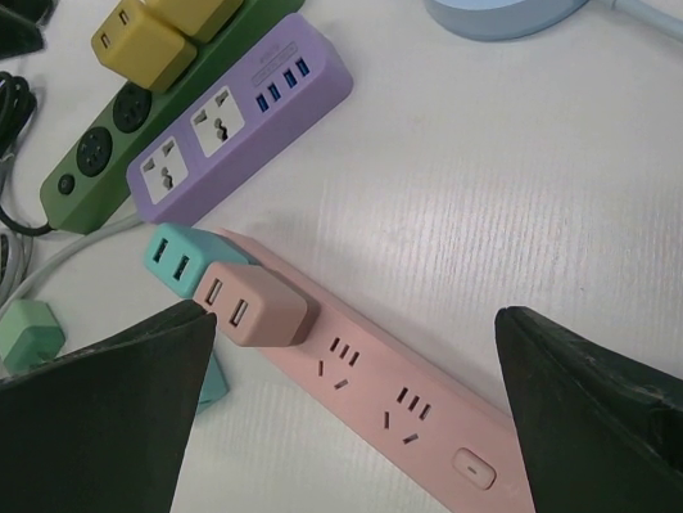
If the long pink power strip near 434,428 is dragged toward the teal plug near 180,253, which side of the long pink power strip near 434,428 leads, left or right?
Left.
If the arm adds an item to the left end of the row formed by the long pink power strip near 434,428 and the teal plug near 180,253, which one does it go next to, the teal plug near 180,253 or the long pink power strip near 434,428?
The teal plug.
